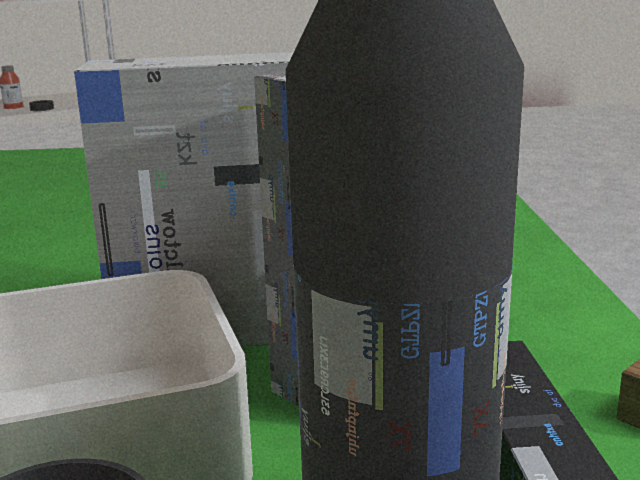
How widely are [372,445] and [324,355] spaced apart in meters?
0.04

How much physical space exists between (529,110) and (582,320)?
428.9cm

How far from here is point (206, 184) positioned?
0.54 metres

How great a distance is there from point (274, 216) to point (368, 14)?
0.737ft

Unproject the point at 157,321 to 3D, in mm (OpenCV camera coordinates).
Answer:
(-113, 57, 540)

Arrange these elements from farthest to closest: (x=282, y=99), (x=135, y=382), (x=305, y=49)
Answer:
1. (x=135, y=382)
2. (x=282, y=99)
3. (x=305, y=49)

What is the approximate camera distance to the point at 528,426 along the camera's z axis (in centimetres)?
40.3

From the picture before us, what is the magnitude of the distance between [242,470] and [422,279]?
19.9cm

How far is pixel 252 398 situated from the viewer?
511mm

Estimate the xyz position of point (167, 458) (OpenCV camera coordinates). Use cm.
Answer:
(-7.7, 11.1, 39.3)

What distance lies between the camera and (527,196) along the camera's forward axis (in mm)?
3018

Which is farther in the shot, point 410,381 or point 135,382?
point 135,382

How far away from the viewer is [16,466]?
1.208 feet

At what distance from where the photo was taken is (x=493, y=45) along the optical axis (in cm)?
26.0

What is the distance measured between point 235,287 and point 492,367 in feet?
0.96

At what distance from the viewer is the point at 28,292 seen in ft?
1.66

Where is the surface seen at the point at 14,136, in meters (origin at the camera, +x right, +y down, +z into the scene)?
(-1.717, -0.582, 4.359)

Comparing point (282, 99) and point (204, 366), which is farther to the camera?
point (204, 366)

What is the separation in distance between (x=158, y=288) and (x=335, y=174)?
29.4cm

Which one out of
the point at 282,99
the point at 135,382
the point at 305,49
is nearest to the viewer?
the point at 305,49

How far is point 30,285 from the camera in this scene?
0.70 meters

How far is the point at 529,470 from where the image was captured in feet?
1.21
